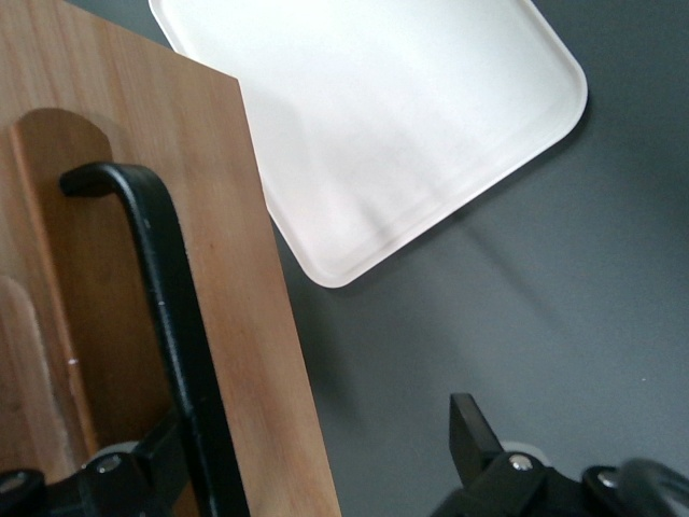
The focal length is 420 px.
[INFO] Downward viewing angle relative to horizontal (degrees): 63°
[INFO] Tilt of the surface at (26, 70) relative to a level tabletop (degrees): 90°
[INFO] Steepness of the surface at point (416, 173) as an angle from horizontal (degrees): 1°
